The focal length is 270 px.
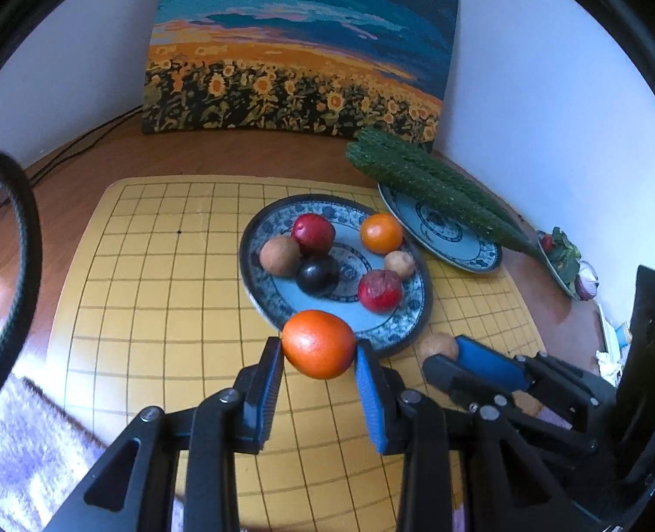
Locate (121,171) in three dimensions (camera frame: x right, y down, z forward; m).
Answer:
(-0.225, -0.109, 0.213)

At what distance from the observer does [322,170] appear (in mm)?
303

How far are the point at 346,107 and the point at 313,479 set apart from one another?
1.449 ft

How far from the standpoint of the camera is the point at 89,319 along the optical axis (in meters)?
0.12

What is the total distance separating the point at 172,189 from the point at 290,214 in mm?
117

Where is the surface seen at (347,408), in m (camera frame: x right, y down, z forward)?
(0.012, 0.084, 0.141)

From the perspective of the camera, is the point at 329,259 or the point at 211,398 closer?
the point at 211,398

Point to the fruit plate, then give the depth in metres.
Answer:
(258, 293), 0.158 metres

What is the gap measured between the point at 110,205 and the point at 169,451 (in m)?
0.22

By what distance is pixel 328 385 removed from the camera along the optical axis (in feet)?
0.48

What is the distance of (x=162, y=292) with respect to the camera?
149 mm

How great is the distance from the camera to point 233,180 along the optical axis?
240 mm

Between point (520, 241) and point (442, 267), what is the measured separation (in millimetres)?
132

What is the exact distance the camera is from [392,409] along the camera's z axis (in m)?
0.07

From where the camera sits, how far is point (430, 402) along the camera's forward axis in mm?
74

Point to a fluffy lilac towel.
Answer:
(29,449)

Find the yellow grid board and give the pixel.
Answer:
(154,285)

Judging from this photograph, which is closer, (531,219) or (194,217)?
(194,217)

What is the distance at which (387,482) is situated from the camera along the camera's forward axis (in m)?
0.12

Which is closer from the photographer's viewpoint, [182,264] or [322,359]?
[322,359]

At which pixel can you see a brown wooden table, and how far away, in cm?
[241,155], 28.0 cm
